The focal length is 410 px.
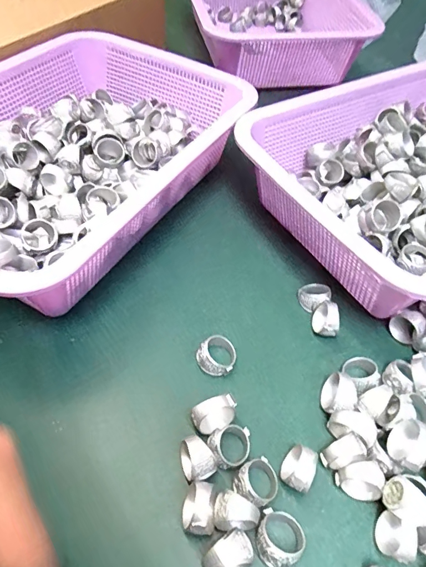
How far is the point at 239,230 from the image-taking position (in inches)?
15.22

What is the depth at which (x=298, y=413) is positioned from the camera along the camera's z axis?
0.27 metres

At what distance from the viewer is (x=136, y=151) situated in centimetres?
37.0

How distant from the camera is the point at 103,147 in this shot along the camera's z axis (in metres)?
0.37

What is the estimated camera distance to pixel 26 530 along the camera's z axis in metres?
0.12

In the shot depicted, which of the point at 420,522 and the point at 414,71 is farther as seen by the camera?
the point at 414,71

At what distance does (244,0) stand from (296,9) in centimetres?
8.5

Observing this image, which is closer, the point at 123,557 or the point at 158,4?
the point at 123,557

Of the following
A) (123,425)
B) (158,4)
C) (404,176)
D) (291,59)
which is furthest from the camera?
(158,4)

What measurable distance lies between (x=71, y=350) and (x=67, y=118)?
21.6 centimetres

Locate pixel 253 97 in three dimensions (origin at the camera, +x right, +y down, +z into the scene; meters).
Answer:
(0.037, -0.170, 0.373)

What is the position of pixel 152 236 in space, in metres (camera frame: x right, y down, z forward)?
(-0.054, -0.043, 0.366)

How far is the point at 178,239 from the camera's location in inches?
14.52

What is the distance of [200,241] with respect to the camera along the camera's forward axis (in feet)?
1.21

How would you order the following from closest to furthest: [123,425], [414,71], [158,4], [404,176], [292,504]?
[292,504] < [123,425] < [404,176] < [414,71] < [158,4]

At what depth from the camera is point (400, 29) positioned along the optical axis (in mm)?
647

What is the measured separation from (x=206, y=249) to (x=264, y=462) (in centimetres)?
18.5

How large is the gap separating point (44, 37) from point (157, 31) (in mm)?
257

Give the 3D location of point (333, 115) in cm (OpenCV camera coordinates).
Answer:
(11.8, -16.4, 39.8)

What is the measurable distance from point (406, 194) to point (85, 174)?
0.28 m

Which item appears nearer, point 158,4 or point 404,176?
point 404,176

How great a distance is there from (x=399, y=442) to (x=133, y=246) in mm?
246

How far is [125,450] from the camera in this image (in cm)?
25.7
